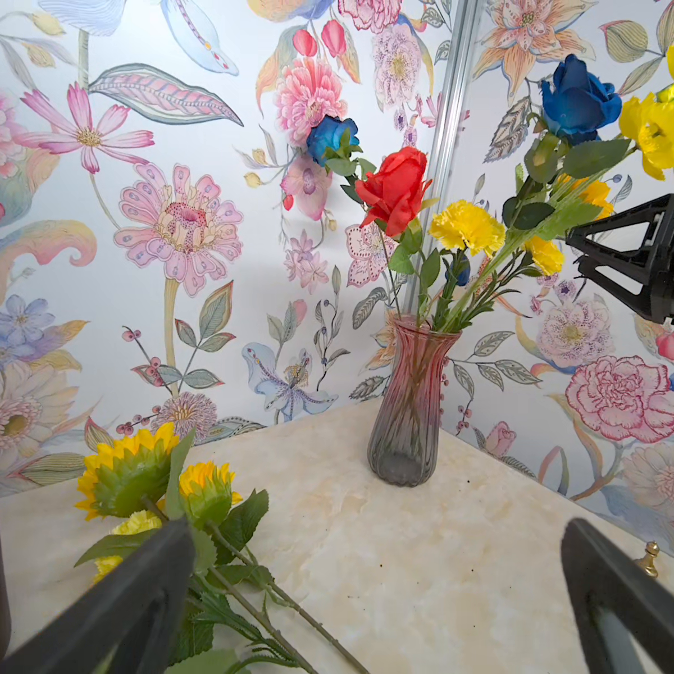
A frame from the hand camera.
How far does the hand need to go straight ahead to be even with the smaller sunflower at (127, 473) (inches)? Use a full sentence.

Along where the gripper points, the separation between its tips and the smaller sunflower at (127, 473) is 6.9 inches.

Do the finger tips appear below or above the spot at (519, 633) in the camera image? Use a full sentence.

In the camera image, the finger tips are above the spot at (519, 633).

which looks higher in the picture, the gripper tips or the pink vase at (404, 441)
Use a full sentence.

In the picture, the pink vase at (404, 441) appears higher than the gripper tips.

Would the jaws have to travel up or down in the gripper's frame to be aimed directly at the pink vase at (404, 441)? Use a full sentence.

For pointing at the pink vase at (404, 441), the required vertical shift in the tool frame is down.

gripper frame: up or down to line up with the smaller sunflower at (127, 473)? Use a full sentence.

To aim directly at the smaller sunflower at (127, 473), the end effector must shift, in its own frame, down.

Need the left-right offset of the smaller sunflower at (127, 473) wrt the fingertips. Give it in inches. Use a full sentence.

The left-right offset of the smaller sunflower at (127, 473) with respect to the end effector is 8.5 inches to the left.

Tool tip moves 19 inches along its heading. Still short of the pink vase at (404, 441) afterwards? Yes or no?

no

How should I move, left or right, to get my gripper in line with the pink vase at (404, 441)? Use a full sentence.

The lateral correction needed for the pink vase at (404, 441) is to the right.

